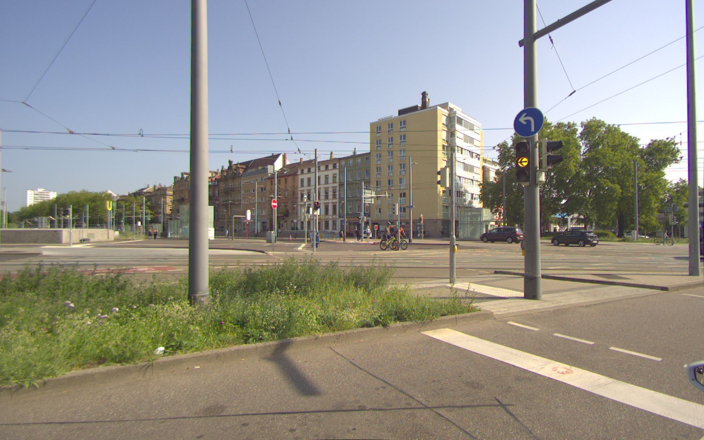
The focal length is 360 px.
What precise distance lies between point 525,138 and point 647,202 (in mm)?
68289

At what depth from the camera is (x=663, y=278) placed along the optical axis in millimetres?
9478

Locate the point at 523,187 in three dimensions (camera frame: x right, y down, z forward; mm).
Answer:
(3551, -715, 7601)

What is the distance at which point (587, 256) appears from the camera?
18119mm

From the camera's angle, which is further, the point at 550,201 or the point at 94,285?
the point at 550,201

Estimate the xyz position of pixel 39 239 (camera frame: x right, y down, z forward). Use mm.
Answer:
(-29631, 1517, 33984)

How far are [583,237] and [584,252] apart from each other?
13829 millimetres

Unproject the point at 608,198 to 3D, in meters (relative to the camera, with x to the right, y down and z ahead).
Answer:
(40.30, -3.73, 57.38)

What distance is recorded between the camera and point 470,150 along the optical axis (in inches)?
2888

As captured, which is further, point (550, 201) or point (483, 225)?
point (550, 201)

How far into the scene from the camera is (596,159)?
56.7 m

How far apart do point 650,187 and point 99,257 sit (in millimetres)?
76753

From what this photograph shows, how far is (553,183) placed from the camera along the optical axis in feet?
193

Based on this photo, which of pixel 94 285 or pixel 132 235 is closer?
pixel 94 285

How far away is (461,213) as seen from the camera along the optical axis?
162 ft

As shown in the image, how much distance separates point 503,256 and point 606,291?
10154mm

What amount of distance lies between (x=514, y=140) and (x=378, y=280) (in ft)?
13.2

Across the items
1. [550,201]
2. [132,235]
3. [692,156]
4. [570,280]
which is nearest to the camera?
[570,280]

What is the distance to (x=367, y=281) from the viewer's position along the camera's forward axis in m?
6.89

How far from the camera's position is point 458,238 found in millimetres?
41681

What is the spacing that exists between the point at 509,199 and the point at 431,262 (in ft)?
167

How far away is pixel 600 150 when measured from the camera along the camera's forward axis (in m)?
58.0

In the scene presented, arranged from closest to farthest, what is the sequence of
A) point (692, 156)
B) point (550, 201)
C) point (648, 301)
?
point (648, 301) → point (692, 156) → point (550, 201)
